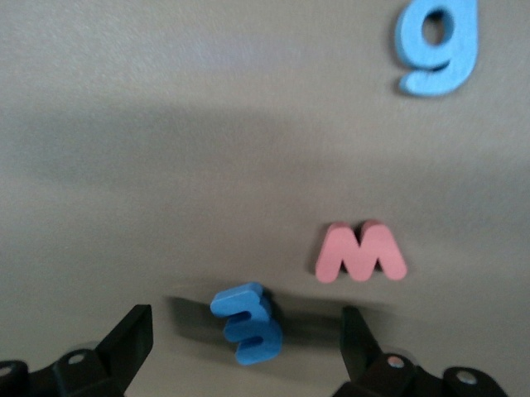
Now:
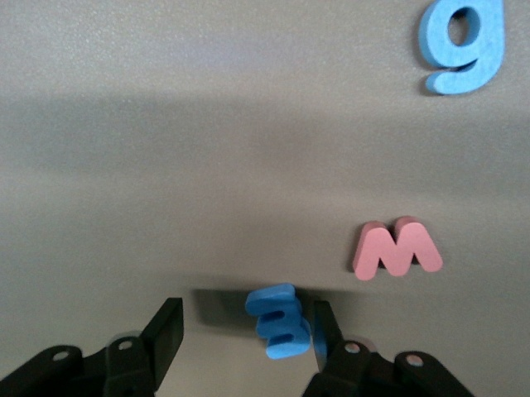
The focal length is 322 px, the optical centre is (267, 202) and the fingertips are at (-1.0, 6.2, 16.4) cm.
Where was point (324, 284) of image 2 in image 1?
[286, 285]
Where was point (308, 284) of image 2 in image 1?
[273, 284]
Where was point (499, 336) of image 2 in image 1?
[464, 356]
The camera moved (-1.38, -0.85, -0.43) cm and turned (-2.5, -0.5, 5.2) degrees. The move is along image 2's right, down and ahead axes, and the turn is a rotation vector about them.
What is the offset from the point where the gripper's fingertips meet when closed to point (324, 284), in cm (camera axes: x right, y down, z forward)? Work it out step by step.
In image 1: (286, 285)
Lens distortion: small
Without the rotation = (286, 285) rotated by (2.5, 0.5, -5.2) degrees = (295, 268)
Parallax in x = 295 - 324 = -29 px
Pixels from centre = 295 - 267 = 28 px
Depth = (focal length * move right - pixels from centre * move ahead) / parallax = (322 * (-1.38) - 28 * (-0.43)) / (-29) = (-444.36 - (-12.04)) / (-29) = -432.32 / (-29) = 14.9 cm
Right of the camera = (x - centre x) * depth / focal length = (324 - 267) * 14.9 / 322 = 2.6 cm
Down from the camera = (y - centre y) * depth / focal length = (284 - 202) * 14.9 / 322 = 3.8 cm
From the fingertips = (right, down, depth) - fingertips = (2.6, 3.8, 14.9) - (-1.0, 6.2, 16.4) = (3.6, -2.4, -1.5) cm
Between the fingers? no
